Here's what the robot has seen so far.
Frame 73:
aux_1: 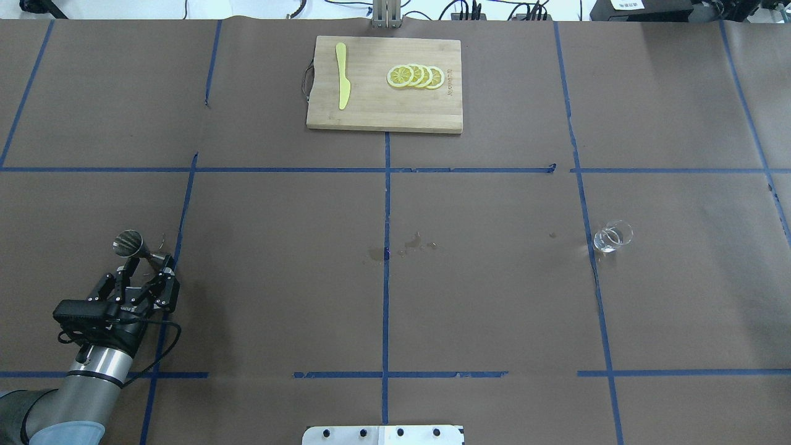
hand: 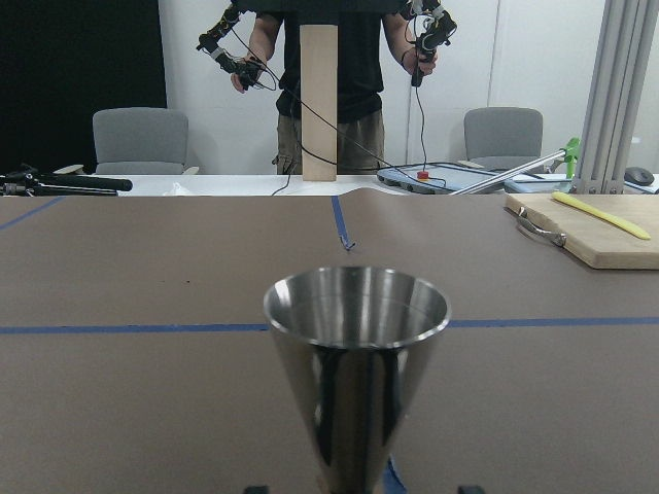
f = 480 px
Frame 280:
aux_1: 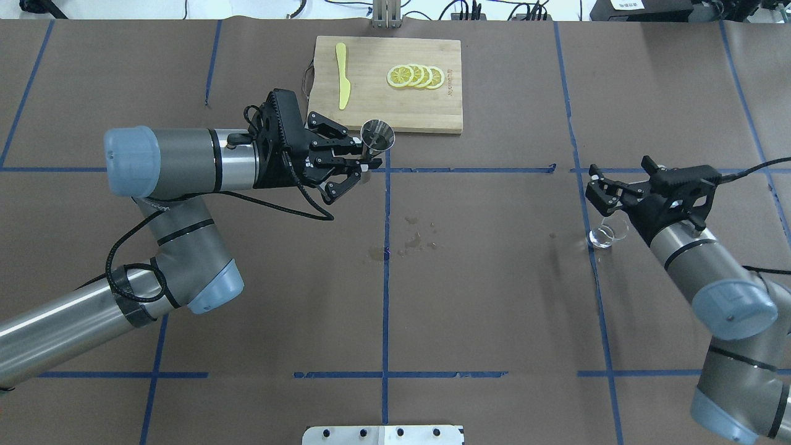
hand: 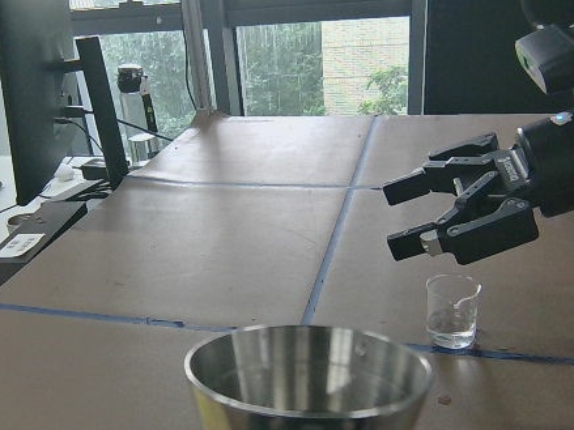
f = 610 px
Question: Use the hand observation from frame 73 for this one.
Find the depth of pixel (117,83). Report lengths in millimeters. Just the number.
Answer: 2288

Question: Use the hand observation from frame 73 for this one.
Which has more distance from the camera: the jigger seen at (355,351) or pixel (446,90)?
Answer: pixel (446,90)

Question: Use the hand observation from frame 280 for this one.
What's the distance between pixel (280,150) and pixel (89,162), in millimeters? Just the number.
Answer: 437

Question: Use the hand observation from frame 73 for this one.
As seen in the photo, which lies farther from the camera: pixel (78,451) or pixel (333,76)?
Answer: pixel (333,76)

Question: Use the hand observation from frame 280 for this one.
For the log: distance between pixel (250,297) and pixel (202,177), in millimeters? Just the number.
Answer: 414

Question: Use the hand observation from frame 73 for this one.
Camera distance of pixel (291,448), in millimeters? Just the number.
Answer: 235

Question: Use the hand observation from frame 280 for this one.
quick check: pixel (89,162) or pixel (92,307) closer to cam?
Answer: pixel (92,307)

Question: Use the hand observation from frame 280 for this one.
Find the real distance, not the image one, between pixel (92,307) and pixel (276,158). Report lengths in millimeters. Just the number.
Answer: 519

